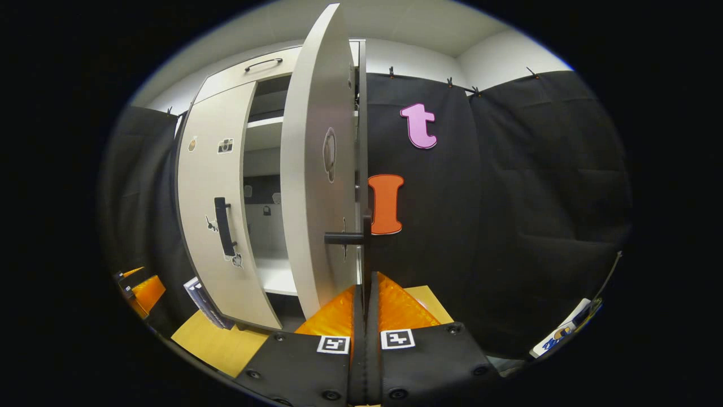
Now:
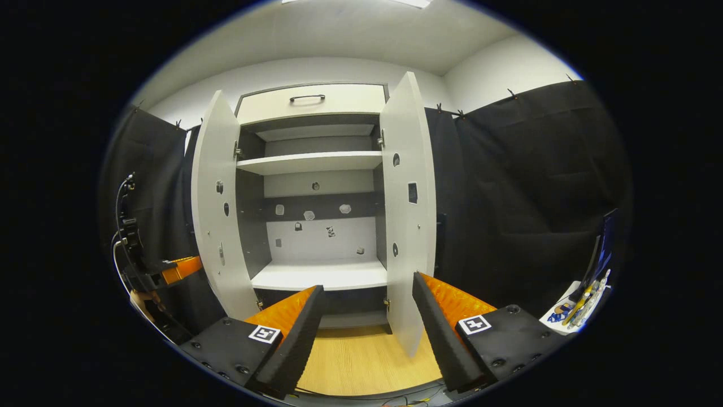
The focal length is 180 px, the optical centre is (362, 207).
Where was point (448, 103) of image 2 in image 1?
[461, 79]
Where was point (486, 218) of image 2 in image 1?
[502, 214]
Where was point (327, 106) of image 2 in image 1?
[281, 68]
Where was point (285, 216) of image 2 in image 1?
[253, 199]
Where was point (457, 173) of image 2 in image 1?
[471, 157]
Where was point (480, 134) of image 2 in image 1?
[499, 113]
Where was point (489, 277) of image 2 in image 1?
[497, 285]
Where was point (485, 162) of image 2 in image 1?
[505, 146]
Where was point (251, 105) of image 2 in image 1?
[211, 82]
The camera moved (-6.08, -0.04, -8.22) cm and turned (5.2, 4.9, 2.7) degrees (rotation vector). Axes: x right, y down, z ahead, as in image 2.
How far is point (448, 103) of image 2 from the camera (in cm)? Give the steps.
Match in image 1: (461, 79)
Lens distortion: too large to triangulate
Estimated depth ≈ 73.9 cm
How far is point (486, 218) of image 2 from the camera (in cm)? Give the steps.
Match in image 1: (502, 214)
Lens distortion: too large to triangulate
Estimated depth ≈ 47.6 cm
